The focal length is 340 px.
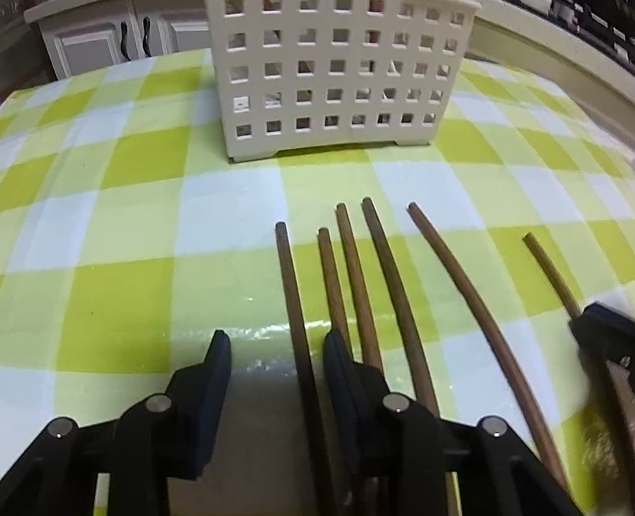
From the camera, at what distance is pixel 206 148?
0.199 meters

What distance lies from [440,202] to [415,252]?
1.72 inches

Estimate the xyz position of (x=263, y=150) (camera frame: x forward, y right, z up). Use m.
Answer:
(0.188, -0.031, 0.063)

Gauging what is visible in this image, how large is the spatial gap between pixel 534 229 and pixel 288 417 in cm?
18.4

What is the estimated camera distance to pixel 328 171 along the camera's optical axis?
0.193 metres

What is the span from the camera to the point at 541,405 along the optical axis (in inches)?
4.77

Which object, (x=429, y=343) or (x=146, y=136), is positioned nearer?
(x=429, y=343)

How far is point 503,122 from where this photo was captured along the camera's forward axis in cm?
26.4

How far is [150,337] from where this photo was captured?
0.126 meters

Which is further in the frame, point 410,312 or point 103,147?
point 103,147

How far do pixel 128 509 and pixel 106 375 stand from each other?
9.3 cm

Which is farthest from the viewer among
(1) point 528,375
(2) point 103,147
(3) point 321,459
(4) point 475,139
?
(4) point 475,139

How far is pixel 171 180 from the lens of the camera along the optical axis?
180mm

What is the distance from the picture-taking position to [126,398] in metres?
0.110

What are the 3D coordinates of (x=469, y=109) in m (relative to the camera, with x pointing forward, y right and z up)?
(0.267, 0.144, 0.135)

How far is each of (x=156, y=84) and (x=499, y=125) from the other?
316 mm

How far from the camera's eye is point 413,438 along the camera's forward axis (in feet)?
0.217

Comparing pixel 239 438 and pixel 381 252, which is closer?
pixel 239 438

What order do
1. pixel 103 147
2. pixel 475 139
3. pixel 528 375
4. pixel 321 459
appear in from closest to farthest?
1. pixel 321 459
2. pixel 528 375
3. pixel 103 147
4. pixel 475 139

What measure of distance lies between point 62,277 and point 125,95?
7.76 inches

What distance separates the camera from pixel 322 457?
10.7cm

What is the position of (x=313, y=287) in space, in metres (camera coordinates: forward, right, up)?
(0.147, -0.002, -0.013)

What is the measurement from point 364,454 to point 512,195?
201 mm
